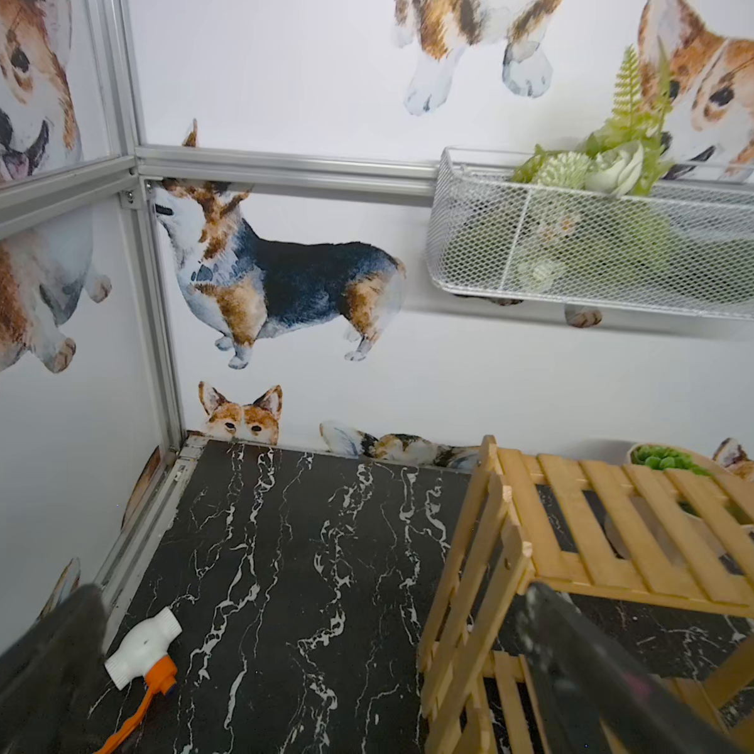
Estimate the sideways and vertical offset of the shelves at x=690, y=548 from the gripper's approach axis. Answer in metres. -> The gripper should go 0.223 metres to the right and 0.114 metres down.
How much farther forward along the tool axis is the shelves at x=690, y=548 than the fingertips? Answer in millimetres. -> Roughly 115 millimetres ahead of the tips.
